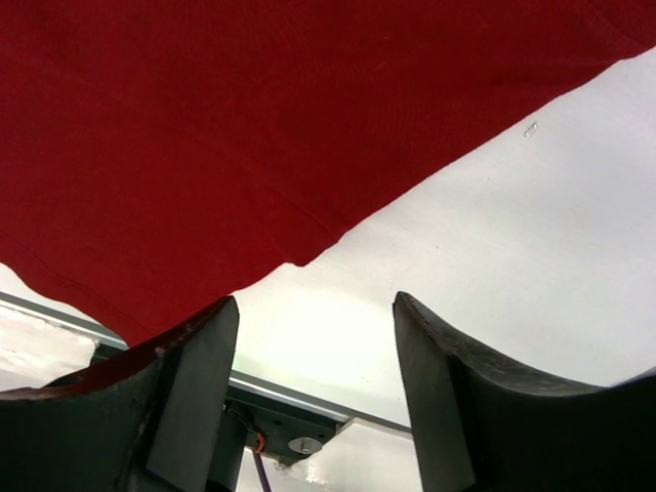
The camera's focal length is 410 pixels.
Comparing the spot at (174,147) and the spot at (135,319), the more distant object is the spot at (135,319).
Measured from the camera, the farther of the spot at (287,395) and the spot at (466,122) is the spot at (287,395).
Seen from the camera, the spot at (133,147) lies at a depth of 7.3 inches.
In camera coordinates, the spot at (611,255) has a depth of 8.2 inches.
